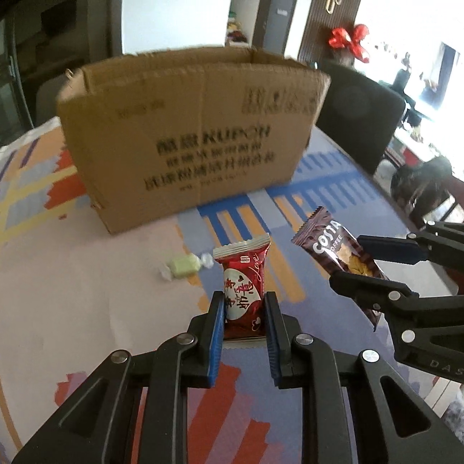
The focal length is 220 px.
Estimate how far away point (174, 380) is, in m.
0.057
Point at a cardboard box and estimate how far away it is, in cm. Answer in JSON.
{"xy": [168, 132], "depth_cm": 14.1}
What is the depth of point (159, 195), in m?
0.190
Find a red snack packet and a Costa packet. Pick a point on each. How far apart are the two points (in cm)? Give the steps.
Red snack packet: pixel (241, 260), depth ≈ 12.0 cm
Costa packet: pixel (324, 239), depth ≈ 14.7 cm
Offset in the image plane ≈ 5.9 cm
Depth offset = 14.7 − 12.0 = 2.7 cm
Straight-line distance = √(offset in the image plane² + depth offset²) = √(5.9² + 2.7²) = 6.5 cm
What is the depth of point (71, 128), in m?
0.095
